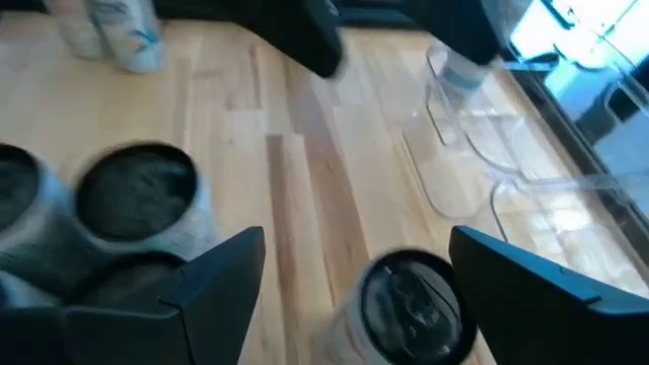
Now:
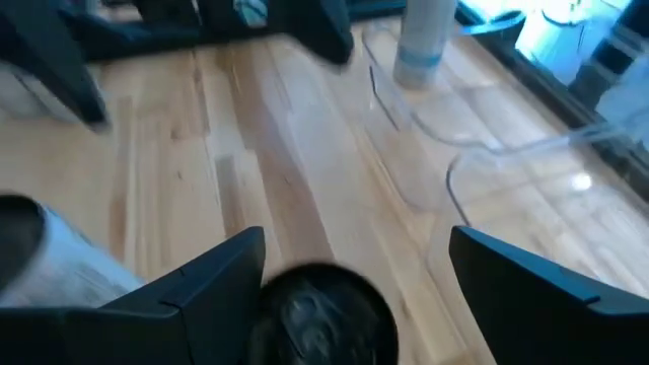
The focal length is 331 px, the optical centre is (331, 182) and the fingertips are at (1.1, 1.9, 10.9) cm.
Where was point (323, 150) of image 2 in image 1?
[364, 146]
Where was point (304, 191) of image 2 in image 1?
[344, 179]
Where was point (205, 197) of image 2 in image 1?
[255, 167]
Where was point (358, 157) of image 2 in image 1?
[394, 159]
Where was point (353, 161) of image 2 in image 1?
[389, 161]
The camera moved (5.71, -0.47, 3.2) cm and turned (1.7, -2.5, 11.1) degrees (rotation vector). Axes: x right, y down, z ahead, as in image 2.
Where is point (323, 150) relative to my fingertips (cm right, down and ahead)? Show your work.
Match in image 1: (364, 146)
Lens distortion: small
Without the rotation = (364, 146) rotated by (-1.7, 2.5, -11.1) degrees = (372, 149)
Parallax in x = 372 − 323 = 49 px
Pixels from centre = 372 − 331 = 41 px
Depth = (focal length × move right − pixels from centre × move ahead) / parallax = (331 × 5.71 − 41 × 3.2) / 49 = (1890.01 − 131.2) / 49 = 1758.81 / 49 = 35.9 cm
Right of the camera = (x − centre x) × depth / focal length = (323 − 331) × 35.9 / 331 = -0.9 cm
Down from the camera = (y − centre y) × depth / focal length = (150 − 182) × 35.9 / 331 = -3.5 cm
Offset = (right, down, depth) − fingertips = (-0.9, -3.5, 35.9) − (1.1, 1.9, 10.9) = (-2.0, -5.4, 25.0) cm
Between the fingers? no
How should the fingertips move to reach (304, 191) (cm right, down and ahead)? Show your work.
Match in image 1: (344, 179)
Lens distortion: small
Without the rotation = (344, 179) rotated by (-1.7, 2.5, -11.1) degrees = (359, 185)
Parallax in x = 359 − 304 = 55 px
Pixels from centre = 359 − 331 = 28 px
Depth = (focal length × move right − pixels from centre × move ahead) / parallax = (331 × 5.71 − 28 × 3.2) / 55 = (1890.01 − 89.6) / 55 = 1800.41 / 55 = 32.7 cm
Right of the camera = (x − centre x) × depth / focal length = (304 − 331) × 32.7 / 331 = -2.7 cm
Down from the camera = (y − centre y) × depth / focal length = (191 − 182) × 32.7 / 331 = 0.9 cm
Offset = (right, down, depth) − fingertips = (-2.7, 0.9, 32.7) − (1.1, 1.9, 10.9) = (-3.8, -1.0, 21.8) cm
Between the fingers? no
